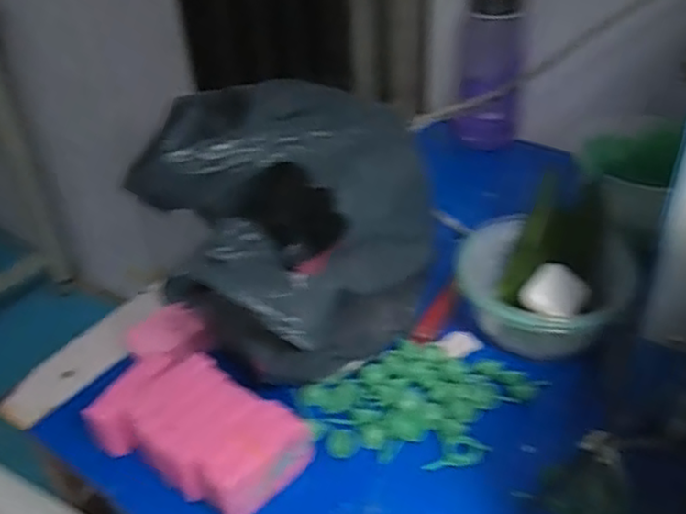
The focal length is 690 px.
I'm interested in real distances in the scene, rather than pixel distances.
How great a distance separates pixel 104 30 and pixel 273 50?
57.9 cm

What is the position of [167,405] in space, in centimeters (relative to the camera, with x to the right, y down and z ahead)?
(-12.3, 10.4, 48.2)

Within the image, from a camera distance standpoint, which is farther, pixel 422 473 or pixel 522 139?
pixel 522 139

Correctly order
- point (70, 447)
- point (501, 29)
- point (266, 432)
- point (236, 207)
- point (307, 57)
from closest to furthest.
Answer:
point (266, 432), point (70, 447), point (236, 207), point (501, 29), point (307, 57)

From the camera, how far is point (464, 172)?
84.2 cm

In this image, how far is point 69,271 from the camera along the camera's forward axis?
174.8 cm

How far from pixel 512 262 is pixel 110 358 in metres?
0.355

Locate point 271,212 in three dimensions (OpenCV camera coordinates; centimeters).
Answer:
(-6.8, -4.3, 65.8)

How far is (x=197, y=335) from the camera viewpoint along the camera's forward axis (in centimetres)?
56.3

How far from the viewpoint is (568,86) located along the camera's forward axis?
0.811 metres

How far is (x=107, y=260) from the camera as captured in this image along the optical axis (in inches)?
68.83

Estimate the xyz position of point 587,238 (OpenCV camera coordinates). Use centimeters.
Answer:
(20.6, -1.6, 57.8)

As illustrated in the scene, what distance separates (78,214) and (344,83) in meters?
0.880

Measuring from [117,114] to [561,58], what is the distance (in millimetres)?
1070

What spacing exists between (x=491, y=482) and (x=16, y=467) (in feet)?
1.592

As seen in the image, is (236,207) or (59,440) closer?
(59,440)

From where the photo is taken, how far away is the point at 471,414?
50.8cm

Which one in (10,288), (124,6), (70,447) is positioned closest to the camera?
(70,447)

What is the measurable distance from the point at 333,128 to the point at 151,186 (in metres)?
0.152

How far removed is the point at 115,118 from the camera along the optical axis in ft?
5.075

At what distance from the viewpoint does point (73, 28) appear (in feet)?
4.615

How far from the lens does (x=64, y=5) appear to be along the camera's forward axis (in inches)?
53.91

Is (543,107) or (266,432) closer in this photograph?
(266,432)
